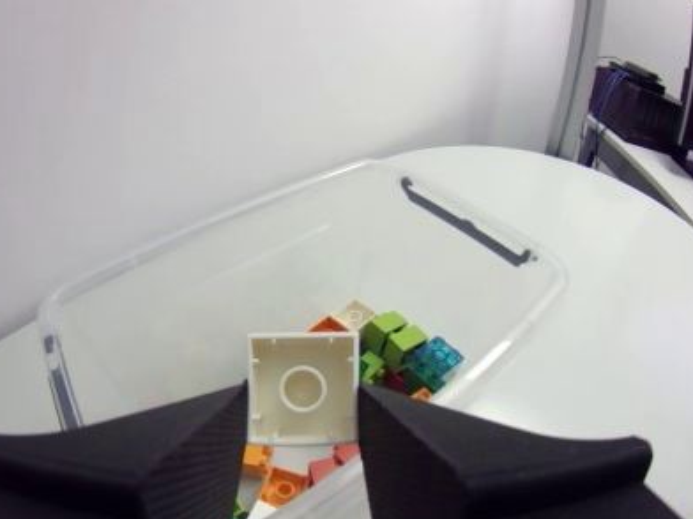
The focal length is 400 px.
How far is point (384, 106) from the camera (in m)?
0.670
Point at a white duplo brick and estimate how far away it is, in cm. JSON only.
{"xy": [303, 387], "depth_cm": 11.2}
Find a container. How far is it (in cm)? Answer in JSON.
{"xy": [510, 295], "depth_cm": 26.0}
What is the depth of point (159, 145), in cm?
45.5
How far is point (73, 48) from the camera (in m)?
0.316
